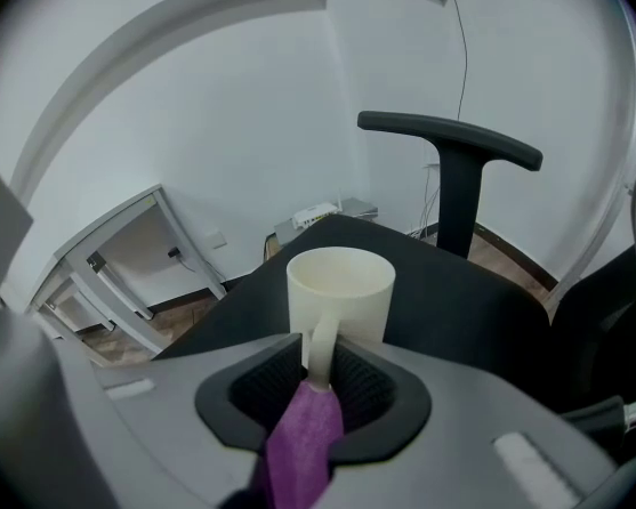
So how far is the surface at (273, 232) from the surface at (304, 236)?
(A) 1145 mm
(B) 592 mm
(B)
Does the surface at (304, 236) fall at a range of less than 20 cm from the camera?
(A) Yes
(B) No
(B)
